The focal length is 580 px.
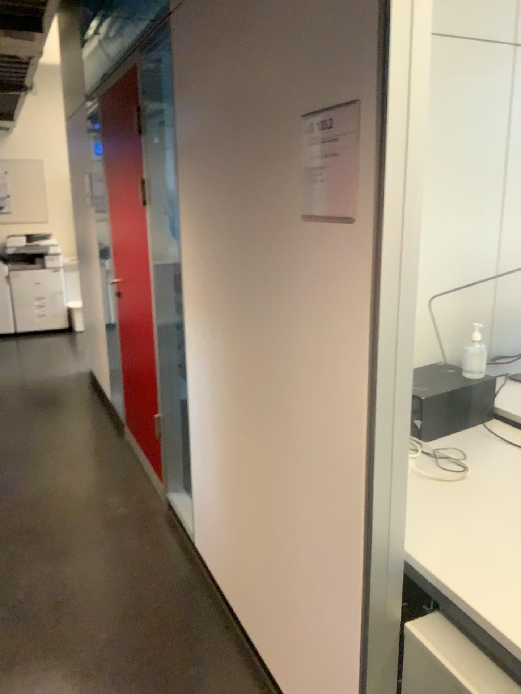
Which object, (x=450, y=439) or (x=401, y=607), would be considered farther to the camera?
(x=450, y=439)

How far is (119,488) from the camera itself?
126 inches

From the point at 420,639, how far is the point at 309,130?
1.10 m

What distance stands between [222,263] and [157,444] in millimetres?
1508

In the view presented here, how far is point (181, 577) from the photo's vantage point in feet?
7.95

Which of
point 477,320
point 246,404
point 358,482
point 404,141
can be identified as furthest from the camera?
point 477,320

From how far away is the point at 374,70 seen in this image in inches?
40.2

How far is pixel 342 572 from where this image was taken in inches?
50.7

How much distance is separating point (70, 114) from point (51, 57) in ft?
2.01

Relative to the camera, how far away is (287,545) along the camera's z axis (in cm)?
156

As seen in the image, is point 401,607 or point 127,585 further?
point 127,585

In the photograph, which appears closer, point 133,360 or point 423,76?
point 423,76

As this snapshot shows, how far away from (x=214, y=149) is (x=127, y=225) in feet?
4.13

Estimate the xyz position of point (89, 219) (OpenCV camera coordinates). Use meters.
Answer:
(-1.18, -0.83, 4.05)

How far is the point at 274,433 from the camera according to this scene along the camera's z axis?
5.12ft

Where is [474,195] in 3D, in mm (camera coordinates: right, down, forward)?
(956, -640, 2588)

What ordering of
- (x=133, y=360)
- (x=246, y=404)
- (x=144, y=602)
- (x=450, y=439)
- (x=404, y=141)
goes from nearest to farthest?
1. (x=404, y=141)
2. (x=246, y=404)
3. (x=450, y=439)
4. (x=144, y=602)
5. (x=133, y=360)

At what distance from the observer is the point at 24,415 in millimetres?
4301

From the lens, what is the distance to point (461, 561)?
1.31m

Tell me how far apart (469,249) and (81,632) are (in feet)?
7.40

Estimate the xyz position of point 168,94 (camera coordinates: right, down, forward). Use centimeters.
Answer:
(-32, -87, 208)

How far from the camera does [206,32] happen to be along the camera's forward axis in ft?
5.54

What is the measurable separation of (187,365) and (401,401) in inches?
47.1
